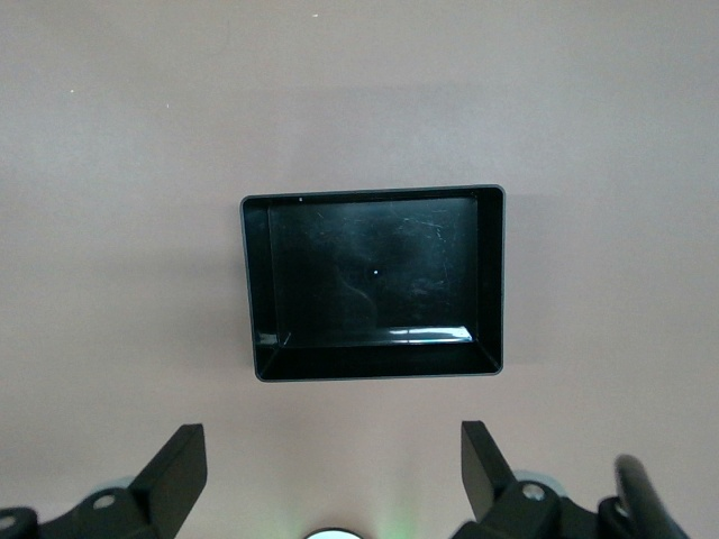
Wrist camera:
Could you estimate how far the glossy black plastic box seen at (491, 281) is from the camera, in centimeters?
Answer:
59.9 cm
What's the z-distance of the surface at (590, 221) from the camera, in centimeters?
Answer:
61.8 cm
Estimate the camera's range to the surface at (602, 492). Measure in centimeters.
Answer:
68.9 cm
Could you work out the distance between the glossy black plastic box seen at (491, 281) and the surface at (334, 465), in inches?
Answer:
15.3 in
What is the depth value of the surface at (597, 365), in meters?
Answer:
0.653 m
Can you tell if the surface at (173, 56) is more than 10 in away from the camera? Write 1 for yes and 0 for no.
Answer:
1
